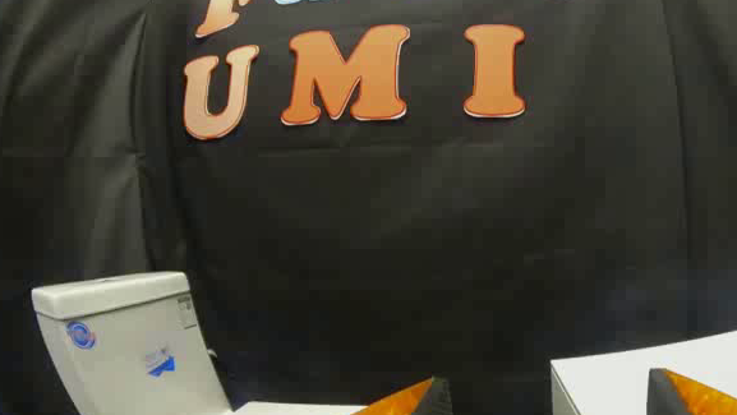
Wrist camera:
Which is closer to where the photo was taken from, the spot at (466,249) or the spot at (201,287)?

spot at (466,249)

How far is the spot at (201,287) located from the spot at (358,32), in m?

1.13

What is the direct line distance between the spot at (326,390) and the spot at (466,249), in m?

0.74

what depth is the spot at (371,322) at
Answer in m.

1.24

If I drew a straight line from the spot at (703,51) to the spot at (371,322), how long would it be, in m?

1.41

